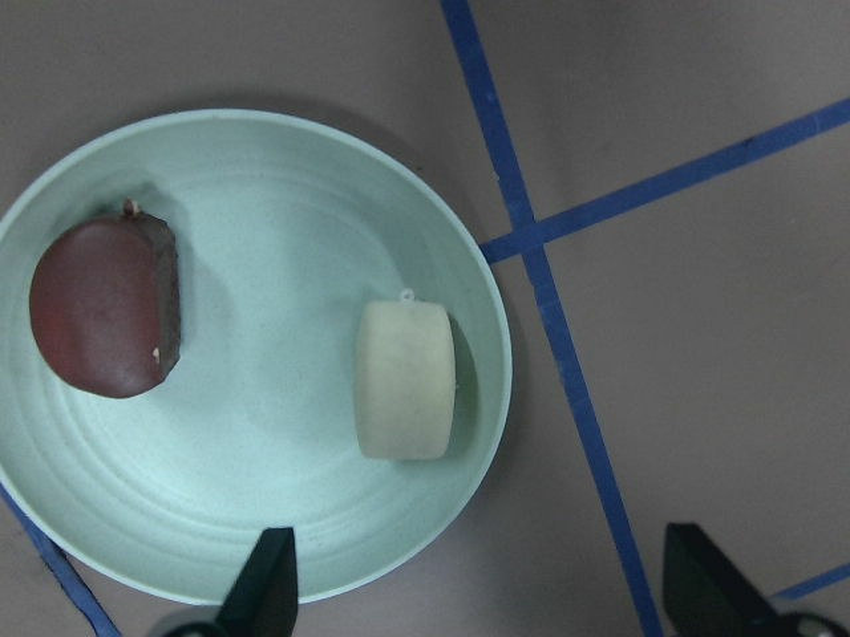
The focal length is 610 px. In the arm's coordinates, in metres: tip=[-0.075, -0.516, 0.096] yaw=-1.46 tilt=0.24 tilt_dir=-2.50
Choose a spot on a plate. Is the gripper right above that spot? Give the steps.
Plate: at (299, 224)
Where the gripper would land: (438, 419)
Error right in the image ≈ -0.048 m
Error up in the image ≈ 0.068 m
Image right, in the arm's axes = (cos(yaw), sin(yaw)) = (cos(-1.46), sin(-1.46)) = (0.111, -0.994)
Image up, in the arm's axes = (-sin(yaw), cos(yaw)) = (0.994, 0.111)
Move = error right · image right + error up · image up = -0.048 · (0.111, -0.994) + 0.068 · (0.994, 0.111) = (0.062, 0.055) m
New position = tip + move = (-0.075, -0.516) + (0.062, 0.055) = (-0.013, -0.461) m
Length of the move = √(0.062² + 0.055²) = 0.083 m
Lined up (within 0.02 m)? 0.083 ≥ 0.02, so no
